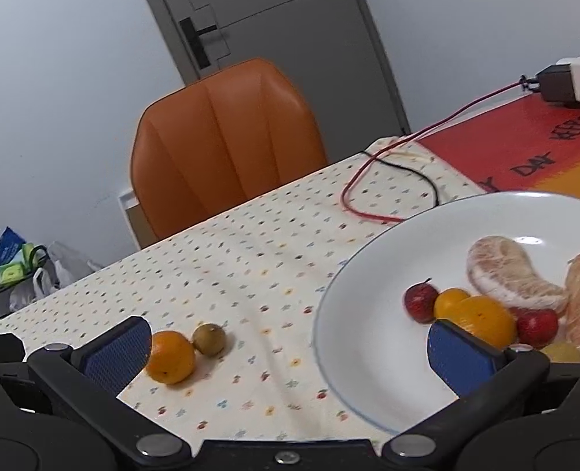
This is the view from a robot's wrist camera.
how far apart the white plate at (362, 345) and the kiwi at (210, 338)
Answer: About 127 mm.
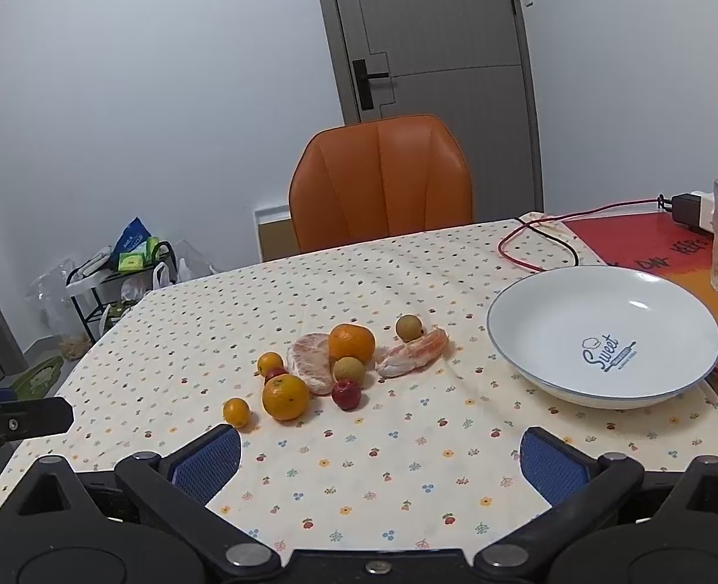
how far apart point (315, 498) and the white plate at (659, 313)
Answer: About 345 mm.
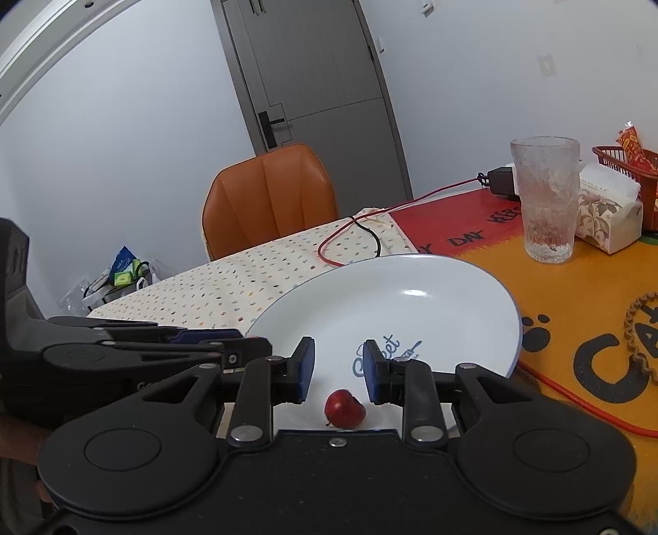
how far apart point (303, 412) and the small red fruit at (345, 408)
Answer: About 43 mm.
